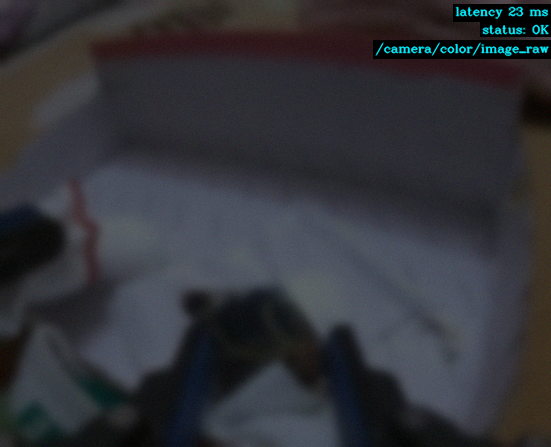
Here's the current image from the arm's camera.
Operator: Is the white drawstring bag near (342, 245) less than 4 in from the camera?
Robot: no
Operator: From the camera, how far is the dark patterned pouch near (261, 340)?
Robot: roughly 4.8 in
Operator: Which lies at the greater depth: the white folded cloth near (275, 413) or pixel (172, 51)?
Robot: pixel (172, 51)
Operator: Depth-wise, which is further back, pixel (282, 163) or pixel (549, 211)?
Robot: pixel (282, 163)
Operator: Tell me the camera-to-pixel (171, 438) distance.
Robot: roughly 2.8 in
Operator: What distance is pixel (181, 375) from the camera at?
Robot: roughly 3.7 in
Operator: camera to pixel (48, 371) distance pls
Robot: roughly 3.9 in
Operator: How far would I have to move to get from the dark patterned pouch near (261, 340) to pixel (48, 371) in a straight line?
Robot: roughly 2.5 in
